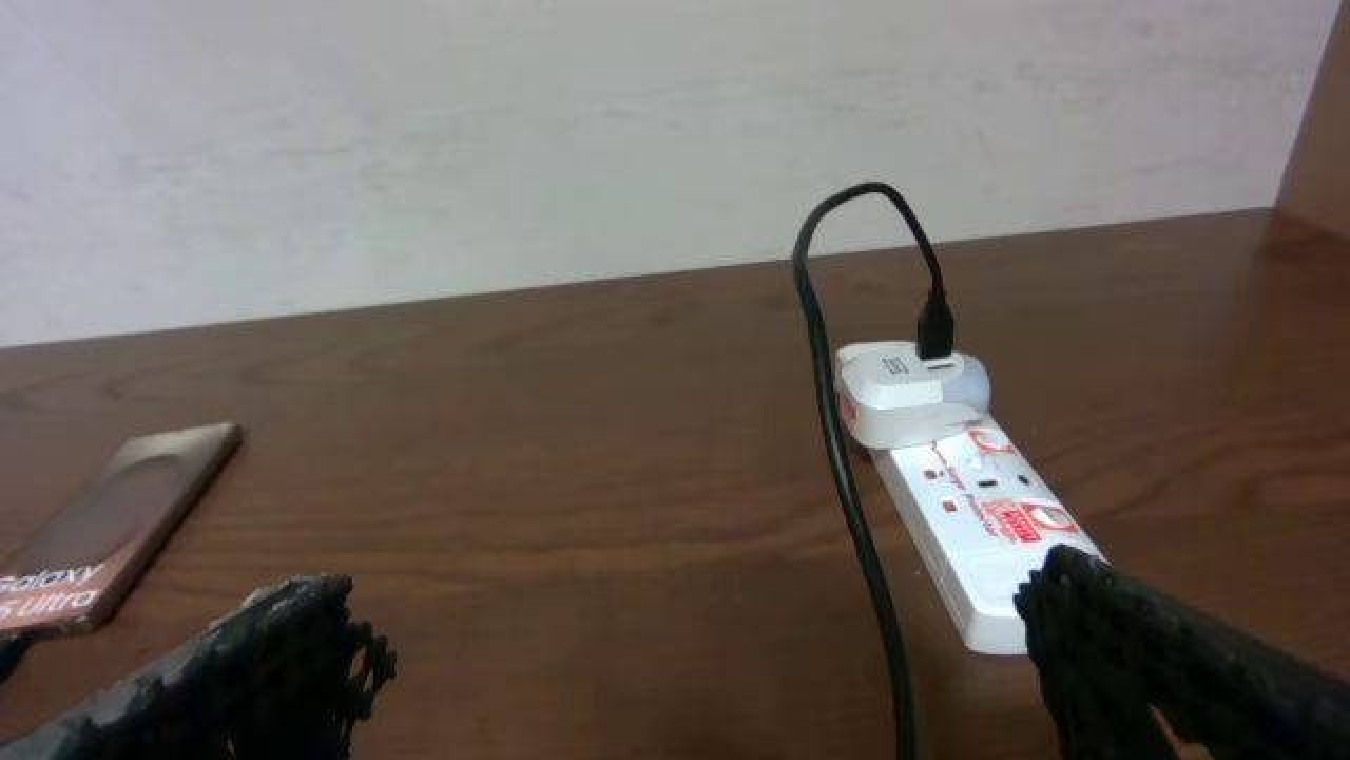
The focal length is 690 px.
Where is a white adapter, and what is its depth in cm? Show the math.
Pixel: (912, 400)
Opposite edges: (912, 343), (912, 444)
Apparent size = 444 - 343 = 101 px
True size ≈ 5.2 cm
Depth = focal length × true size / apparent size = 690 × 5.2 / 101 = 35.5 cm
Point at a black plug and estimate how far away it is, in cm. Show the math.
Pixel: (935, 317)
Opposite edges: (935, 290), (935, 357)
Apparent size = 357 - 290 = 67 px
True size ≈ 3.4 cm
Depth = focal length × true size / apparent size = 690 × 3.4 / 67 = 35.0 cm
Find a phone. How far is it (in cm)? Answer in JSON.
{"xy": [68, 579], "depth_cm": 34.1}
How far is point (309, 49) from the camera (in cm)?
51.5
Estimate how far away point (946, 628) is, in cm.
27.9
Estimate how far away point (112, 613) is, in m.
0.330
